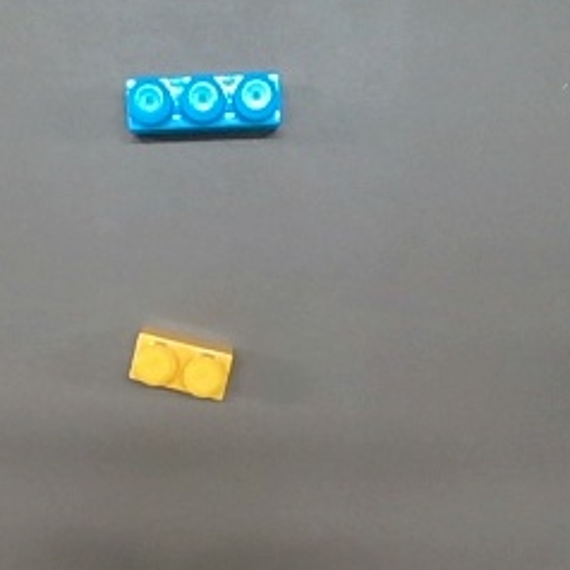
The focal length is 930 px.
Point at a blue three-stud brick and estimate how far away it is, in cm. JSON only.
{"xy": [207, 101], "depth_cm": 55.8}
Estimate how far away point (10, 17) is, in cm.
58.8
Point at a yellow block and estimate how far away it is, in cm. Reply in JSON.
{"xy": [168, 362], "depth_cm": 59.7}
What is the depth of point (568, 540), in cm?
65.9
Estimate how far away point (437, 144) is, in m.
0.602
